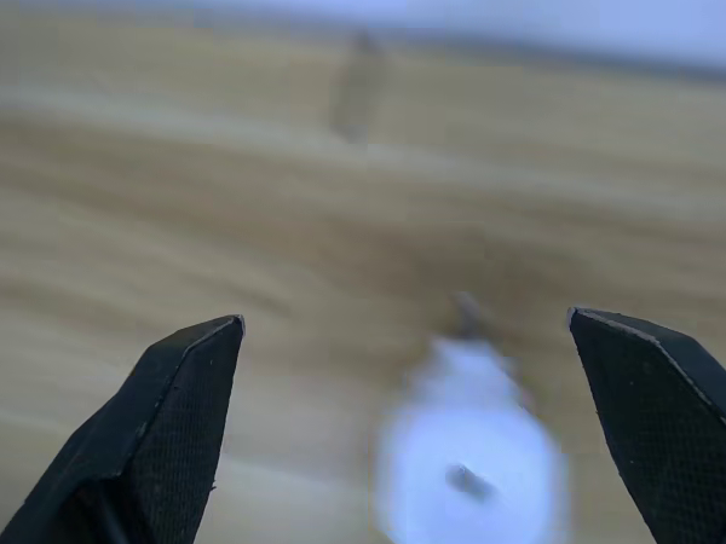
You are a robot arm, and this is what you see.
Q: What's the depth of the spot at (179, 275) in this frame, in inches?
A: 7.7 in.
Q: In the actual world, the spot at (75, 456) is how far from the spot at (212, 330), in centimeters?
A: Looks like 3.3 cm.
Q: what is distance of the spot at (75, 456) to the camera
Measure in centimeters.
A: The depth is 5.9 cm.
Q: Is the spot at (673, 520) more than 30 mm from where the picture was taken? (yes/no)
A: Yes.
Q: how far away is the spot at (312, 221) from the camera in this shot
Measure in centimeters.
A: It's roughly 19.4 cm from the lens.
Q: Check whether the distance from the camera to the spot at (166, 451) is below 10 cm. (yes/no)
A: Yes.
